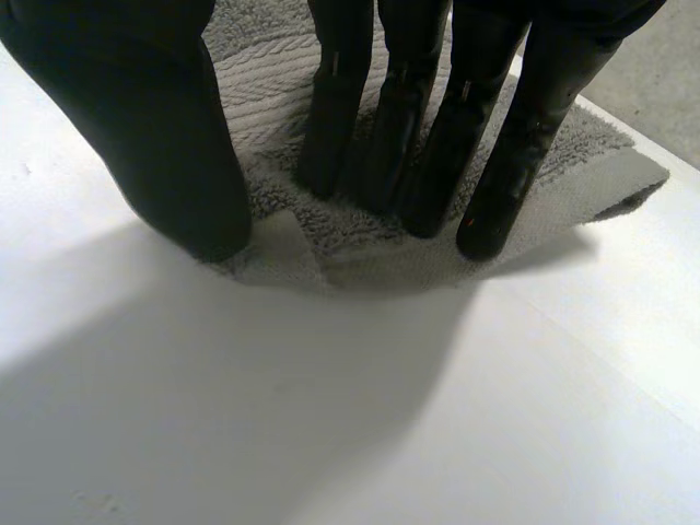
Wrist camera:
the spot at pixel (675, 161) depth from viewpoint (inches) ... 21.2
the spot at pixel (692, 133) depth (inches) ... 21.1
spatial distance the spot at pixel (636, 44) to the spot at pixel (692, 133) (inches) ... 5.2
